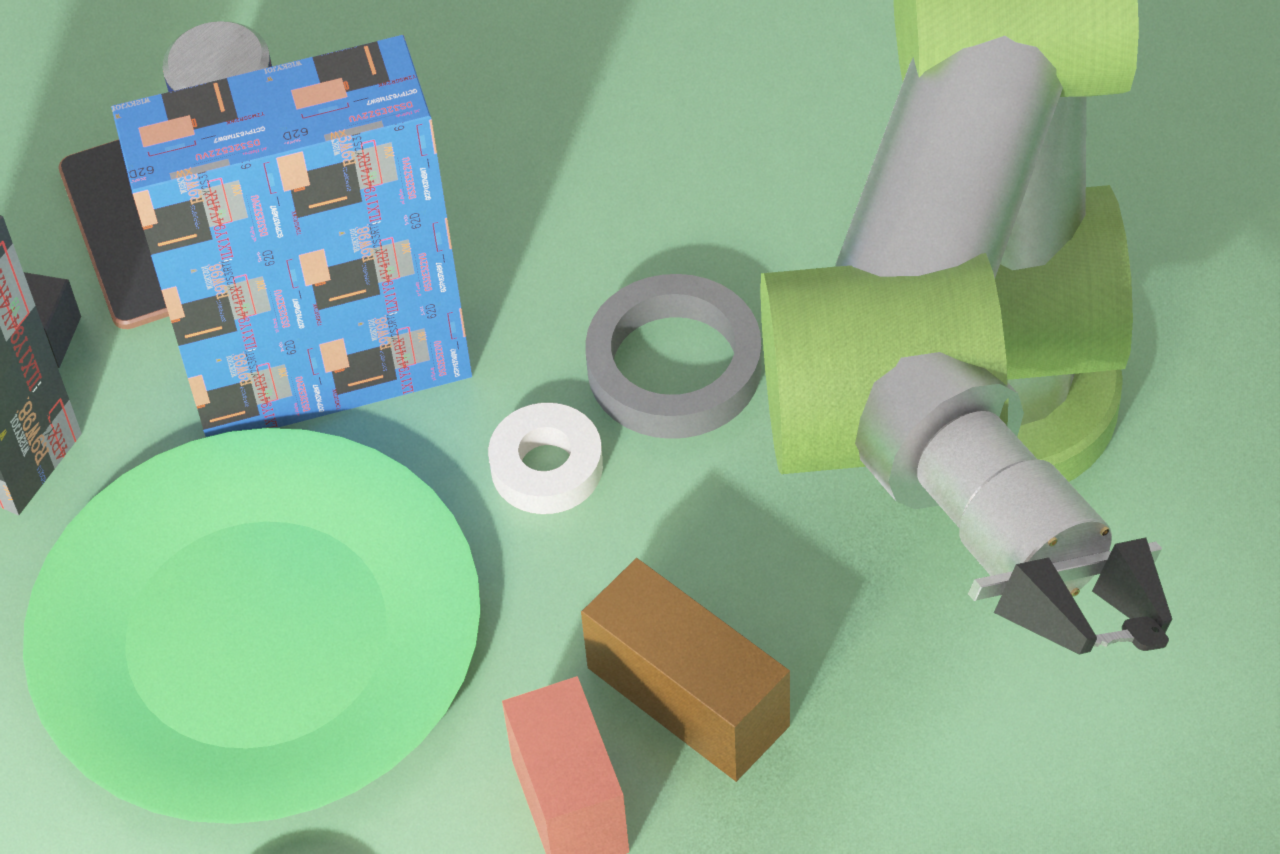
Figure out whether the spot at pixel column 769, row 73 or the spot at pixel column 858, row 814 is nearer the camera. Tell me briefly.
That's the spot at pixel column 858, row 814.

Say the depth of the box at column 299, row 236. In m, please. No need to be exact. Tell me briefly.
Looks like 1.6 m.

I need to know if the spot at pixel column 459, row 620 is closer than 1 m to the camera. Reply YES or NO.
NO

What distance separates the plate at column 251, row 625 from the camera, in m? No need to be exact. Tell me briefly.
About 1.7 m.

distance camera the spot at pixel column 314, row 224
In m, please. No need to be exact. Tell me briefly.
About 1.6 m.

How far from the camera would you say the spot at pixel column 138, row 42 is, in m? No need to be exact. Tell me briefly.
1.9 m, roughly.

how far away is the spot at pixel column 433, row 555 from the camera in this shot
In m, please. No need to be exact. Tell me briefly.
It's roughly 1.7 m from the lens.

distance from the plate at column 251, row 625 to the box at column 299, row 236, in m? No need to be exact. Tell me briefly.
Roughly 0.2 m in a straight line.

